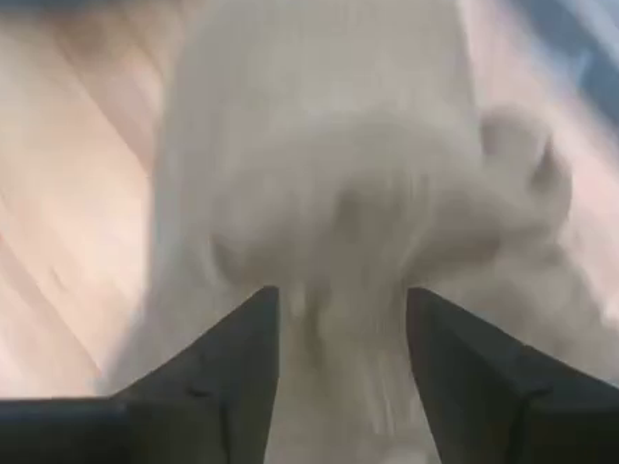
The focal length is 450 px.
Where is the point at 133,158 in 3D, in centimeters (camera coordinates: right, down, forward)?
(-12.3, -5.2, 31.3)

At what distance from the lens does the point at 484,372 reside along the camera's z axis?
0.070 metres

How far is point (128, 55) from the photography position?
1.026 feet

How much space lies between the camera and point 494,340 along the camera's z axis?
0.253ft

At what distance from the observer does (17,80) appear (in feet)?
1.032

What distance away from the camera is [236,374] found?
0.065 m

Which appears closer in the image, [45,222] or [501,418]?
[501,418]

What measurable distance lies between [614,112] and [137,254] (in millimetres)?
342

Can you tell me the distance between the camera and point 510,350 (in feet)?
0.241

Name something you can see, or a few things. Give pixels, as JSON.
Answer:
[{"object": "hat", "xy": [336, 172]}]

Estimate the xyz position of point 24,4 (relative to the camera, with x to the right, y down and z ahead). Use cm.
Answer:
(-20.0, -16.0, 31.2)

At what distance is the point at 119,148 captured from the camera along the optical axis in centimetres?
31.4

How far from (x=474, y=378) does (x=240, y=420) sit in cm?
3.8

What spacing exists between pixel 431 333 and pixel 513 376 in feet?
0.084

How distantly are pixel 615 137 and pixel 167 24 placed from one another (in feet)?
1.042

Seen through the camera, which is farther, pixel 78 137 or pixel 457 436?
pixel 78 137

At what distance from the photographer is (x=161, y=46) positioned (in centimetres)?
31.2
